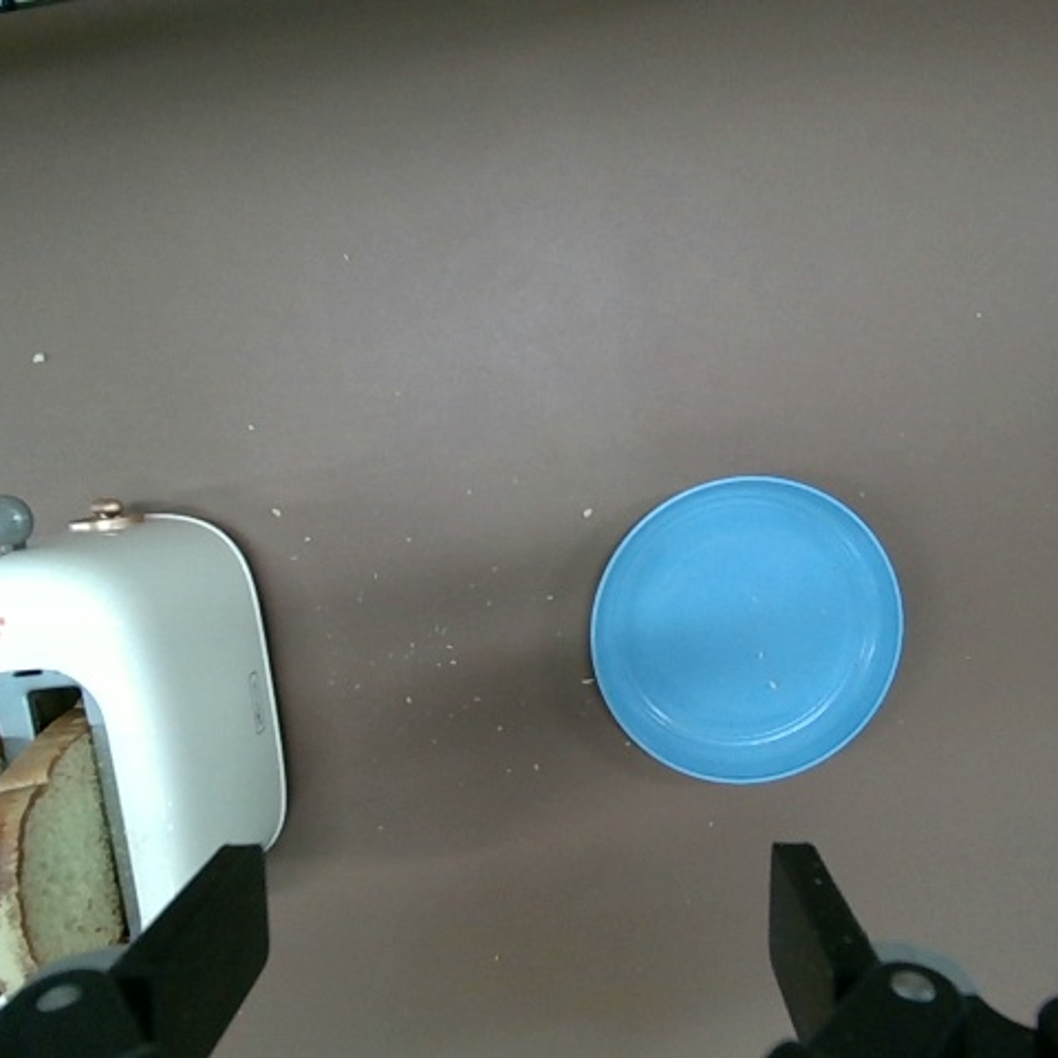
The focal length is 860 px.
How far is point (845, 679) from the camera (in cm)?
55.8
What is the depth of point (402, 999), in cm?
58.8
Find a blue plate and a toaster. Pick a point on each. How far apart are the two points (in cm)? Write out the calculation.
Blue plate: pixel (748, 607), depth ≈ 55.3 cm
Toaster: pixel (124, 616), depth ≈ 38.9 cm
Gap across the image ≈ 31.8 cm
Depth gap = 55.3 − 38.9 = 16.4 cm
Total distance = √(gap across the image² + depth gap²) = √(31.8² + 16.4²) = 35.8 cm
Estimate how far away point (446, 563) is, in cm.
54.6
